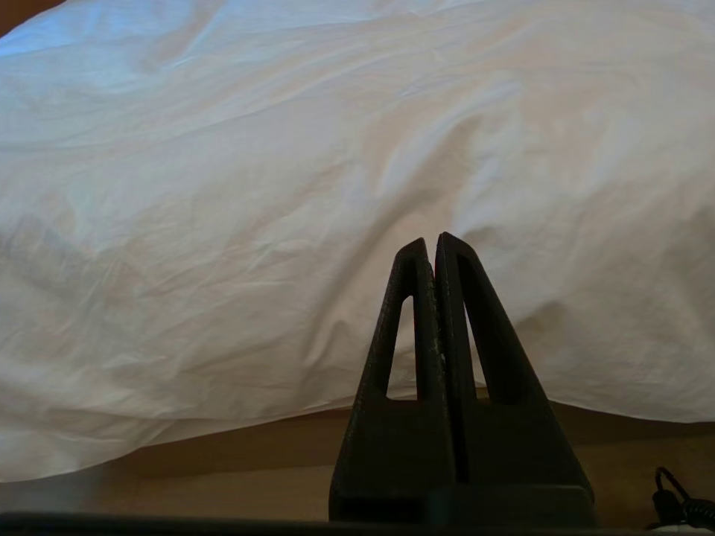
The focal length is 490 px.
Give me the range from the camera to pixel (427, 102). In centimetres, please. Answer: 41.1 centimetres
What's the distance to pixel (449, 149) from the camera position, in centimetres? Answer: 38.1 centimetres
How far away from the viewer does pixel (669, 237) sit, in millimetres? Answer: 347 millimetres
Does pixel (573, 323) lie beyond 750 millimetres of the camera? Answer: no
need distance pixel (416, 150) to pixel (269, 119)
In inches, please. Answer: 5.5 inches
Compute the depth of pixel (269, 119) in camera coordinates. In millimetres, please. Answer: 436 millimetres
